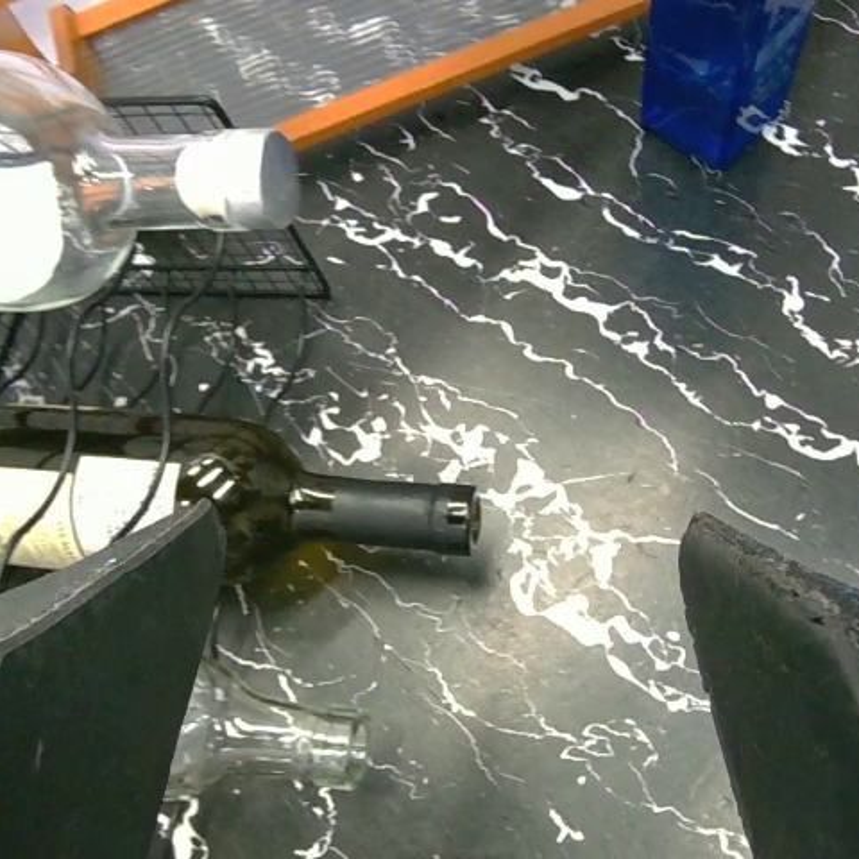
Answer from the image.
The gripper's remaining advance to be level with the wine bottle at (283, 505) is 10.2 cm.
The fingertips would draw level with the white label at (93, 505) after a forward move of 9.6 cm.
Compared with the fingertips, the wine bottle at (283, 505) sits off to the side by 7.0 cm to the left.
